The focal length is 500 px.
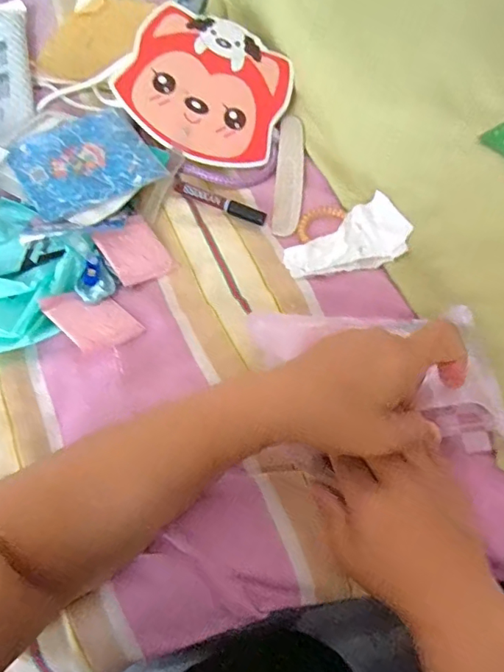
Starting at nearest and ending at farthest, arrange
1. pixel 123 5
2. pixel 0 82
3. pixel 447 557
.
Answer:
pixel 447 557 → pixel 0 82 → pixel 123 5

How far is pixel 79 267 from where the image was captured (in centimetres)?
42.6

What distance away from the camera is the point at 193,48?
0.551m

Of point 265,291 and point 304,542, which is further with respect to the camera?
point 265,291

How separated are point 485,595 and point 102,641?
0.231 m

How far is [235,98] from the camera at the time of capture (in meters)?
0.548

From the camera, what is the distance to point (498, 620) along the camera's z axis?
0.264m

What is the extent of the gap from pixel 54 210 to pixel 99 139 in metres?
0.102

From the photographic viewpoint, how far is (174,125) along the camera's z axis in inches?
20.41

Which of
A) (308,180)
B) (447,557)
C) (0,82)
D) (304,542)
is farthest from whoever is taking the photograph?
(0,82)

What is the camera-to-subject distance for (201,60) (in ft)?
1.802

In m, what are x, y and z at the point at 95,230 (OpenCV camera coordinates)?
(-0.137, -0.089, 0.439)

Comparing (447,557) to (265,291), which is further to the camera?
(265,291)

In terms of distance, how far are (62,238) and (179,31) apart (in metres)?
0.270

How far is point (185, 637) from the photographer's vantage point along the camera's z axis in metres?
0.301

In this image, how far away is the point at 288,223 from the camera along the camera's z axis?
50.0 cm

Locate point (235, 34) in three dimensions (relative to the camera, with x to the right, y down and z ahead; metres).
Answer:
(-0.020, -0.309, 0.570)

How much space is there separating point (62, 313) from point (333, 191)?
0.940ft

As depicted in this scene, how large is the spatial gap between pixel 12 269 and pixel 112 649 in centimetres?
31.1

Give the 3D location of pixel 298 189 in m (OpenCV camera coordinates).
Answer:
(0.044, -0.140, 0.522)

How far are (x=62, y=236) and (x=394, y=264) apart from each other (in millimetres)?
288

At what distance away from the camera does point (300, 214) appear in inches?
19.90

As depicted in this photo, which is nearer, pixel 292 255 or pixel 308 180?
pixel 292 255
